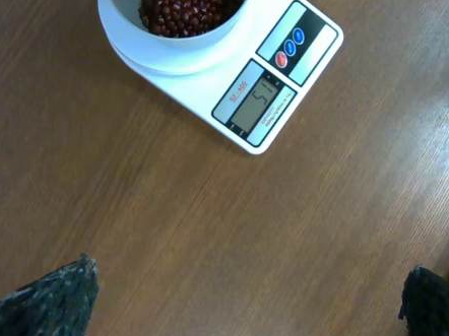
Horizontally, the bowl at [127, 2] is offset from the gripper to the left.
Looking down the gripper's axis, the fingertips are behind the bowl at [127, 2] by 24.3 centimetres.
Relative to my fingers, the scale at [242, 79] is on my left.
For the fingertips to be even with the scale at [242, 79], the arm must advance 24.7 centimetres.
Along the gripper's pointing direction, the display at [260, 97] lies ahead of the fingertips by 24.2 centimetres.
